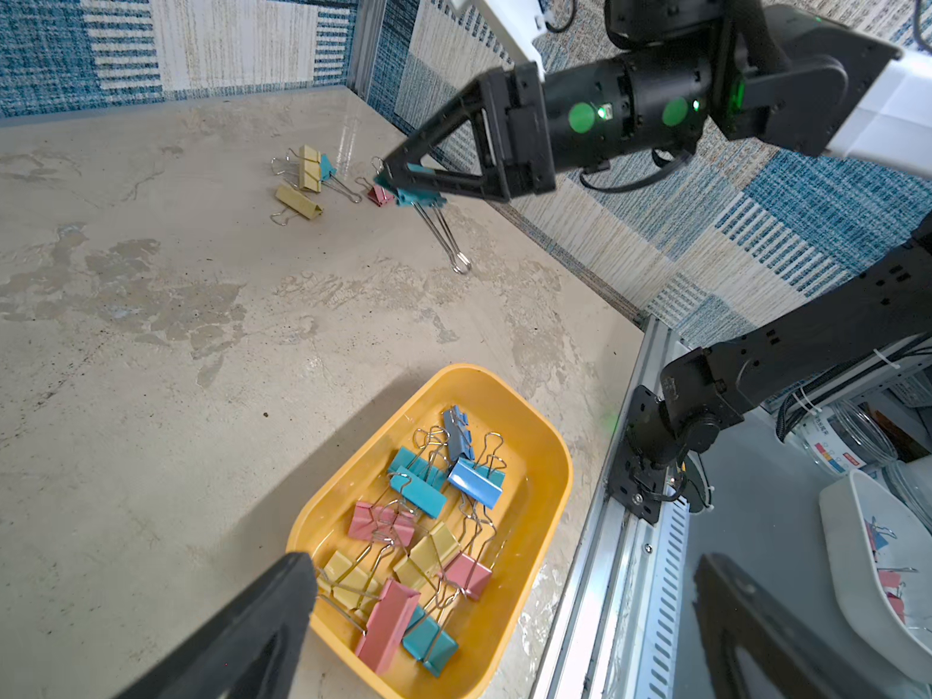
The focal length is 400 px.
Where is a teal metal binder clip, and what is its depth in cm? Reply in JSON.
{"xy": [406, 484], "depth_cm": 33.9}
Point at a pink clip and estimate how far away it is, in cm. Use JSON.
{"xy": [390, 617], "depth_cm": 28.2}
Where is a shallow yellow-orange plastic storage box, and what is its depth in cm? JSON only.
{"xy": [541, 474], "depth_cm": 42.0}
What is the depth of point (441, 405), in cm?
42.6
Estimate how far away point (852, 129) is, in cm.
24.5
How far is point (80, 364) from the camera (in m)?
0.311
